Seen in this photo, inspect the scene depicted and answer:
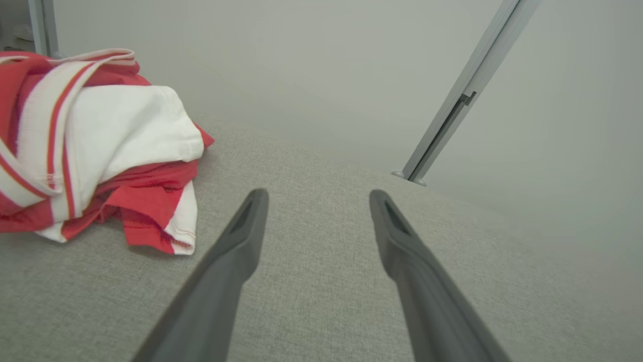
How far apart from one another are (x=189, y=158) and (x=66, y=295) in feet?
0.420

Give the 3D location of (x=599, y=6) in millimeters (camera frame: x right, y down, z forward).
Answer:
(575, -360, 509)

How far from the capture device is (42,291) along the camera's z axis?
6.51 inches

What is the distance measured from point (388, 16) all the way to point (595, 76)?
1.626 feet

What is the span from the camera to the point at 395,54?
24.04 inches

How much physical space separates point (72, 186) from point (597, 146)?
1005 millimetres

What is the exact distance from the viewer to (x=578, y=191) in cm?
72.5

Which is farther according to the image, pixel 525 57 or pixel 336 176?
pixel 525 57

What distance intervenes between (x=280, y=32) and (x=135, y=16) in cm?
35.4

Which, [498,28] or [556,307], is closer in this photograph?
[556,307]

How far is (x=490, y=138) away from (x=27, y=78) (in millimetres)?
818

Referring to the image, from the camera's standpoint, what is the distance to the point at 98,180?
0.649ft

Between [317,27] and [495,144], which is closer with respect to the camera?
[317,27]

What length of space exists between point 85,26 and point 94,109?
0.698m

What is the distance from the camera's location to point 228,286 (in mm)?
71

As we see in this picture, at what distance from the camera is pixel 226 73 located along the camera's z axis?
0.678 metres

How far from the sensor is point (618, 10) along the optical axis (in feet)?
1.659

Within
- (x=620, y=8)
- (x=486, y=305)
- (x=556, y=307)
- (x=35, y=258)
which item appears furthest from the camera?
(x=620, y=8)

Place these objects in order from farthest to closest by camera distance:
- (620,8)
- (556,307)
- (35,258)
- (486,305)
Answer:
1. (620,8)
2. (556,307)
3. (486,305)
4. (35,258)

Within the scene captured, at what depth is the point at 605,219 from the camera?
2.486 ft

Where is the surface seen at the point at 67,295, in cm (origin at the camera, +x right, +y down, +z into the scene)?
(-16.0, 7.2, 16.8)

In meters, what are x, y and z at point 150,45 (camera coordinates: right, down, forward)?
(-0.422, -0.335, 0.663)

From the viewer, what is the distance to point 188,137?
0.251 m
